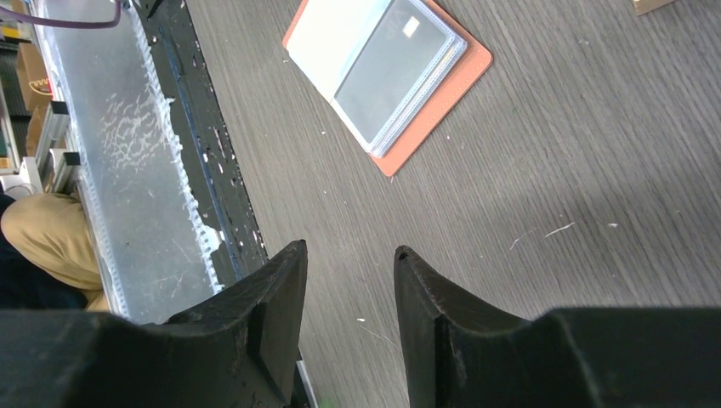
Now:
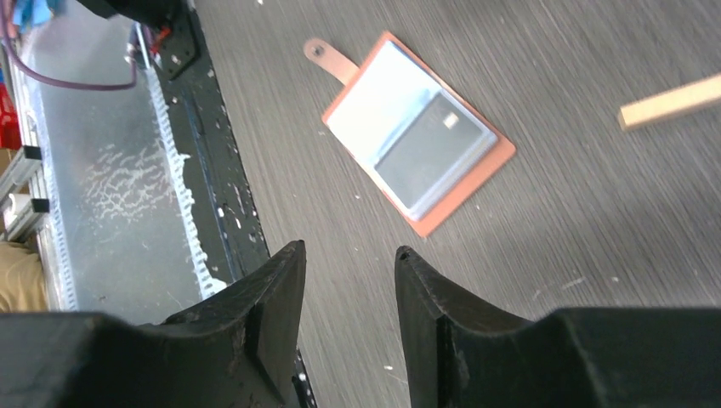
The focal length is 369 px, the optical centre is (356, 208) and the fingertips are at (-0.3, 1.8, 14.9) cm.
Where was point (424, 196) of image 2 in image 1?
[385, 127]
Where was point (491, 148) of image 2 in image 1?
[460, 58]
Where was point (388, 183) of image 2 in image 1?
[349, 114]
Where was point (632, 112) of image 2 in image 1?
out of view
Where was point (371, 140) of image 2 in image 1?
[331, 64]
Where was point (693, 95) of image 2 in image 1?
out of view
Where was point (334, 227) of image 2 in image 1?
[303, 168]
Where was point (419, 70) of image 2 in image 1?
out of view
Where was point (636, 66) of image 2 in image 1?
out of view
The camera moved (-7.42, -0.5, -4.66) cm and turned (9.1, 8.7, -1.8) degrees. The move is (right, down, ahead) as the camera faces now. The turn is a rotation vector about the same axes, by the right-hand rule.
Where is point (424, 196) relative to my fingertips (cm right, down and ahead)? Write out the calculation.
In image 1: (385, 127)
Lens distortion: small
Corrected for the turn = (385, 127) rotated by (-9.1, -8.7, 1.8) degrees = (330, 187)
Disparity in x = 330 - 424 = -94 px
Pixels from centre = 330 - 356 = -26 px
Depth = (focal length · move right - pixels from centre · move ahead) / disparity = (369 · (-7.42) - (-26) · (-4.66)) / (-94) = (-2737.98 - 121.16) / (-94) = -2859.14 / (-94) = 30.4 cm
Right of the camera = (x - centre x) · depth / focal length = (424 - 356) · 30.4 / 369 = 5.6 cm
Down from the camera = (y - centre y) · depth / focal length = (196 - 208) · 30.4 / 369 = -1.0 cm
Offset = (right, down, depth) - fingertips = (5.6, -1.0, 30.4) - (-0.3, 1.8, 14.9) = (5.9, -2.8, 15.5) cm
Between the fingers? no
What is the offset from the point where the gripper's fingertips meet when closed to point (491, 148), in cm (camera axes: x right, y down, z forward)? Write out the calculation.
In image 1: (460, 58)
Lens distortion: small
Corrected for the turn = (460, 58) rotated by (-9.1, -8.7, 1.8) degrees = (401, 128)
Disparity in x = 401 - 491 = -90 px
Pixels from centre = 401 - 356 = 45 px
Depth = (focal length · move right - pixels from centre · move ahead) / disparity = (369 · (-7.42) - 45 · (-4.66)) / (-90) = (-2737.98 - (-209.7)) / (-90) = -2528.28 / (-90) = 28.1 cm
Right of the camera = (x - centre x) · depth / focal length = (491 - 356) · 28.1 / 369 = 10.3 cm
Down from the camera = (y - centre y) · depth / focal length = (148 - 208) · 28.1 / 369 = -4.6 cm
Offset = (right, down, depth) - fingertips = (10.3, -4.6, 28.1) - (-0.3, 1.8, 14.9) = (10.6, -6.4, 13.2) cm
Between the fingers? no
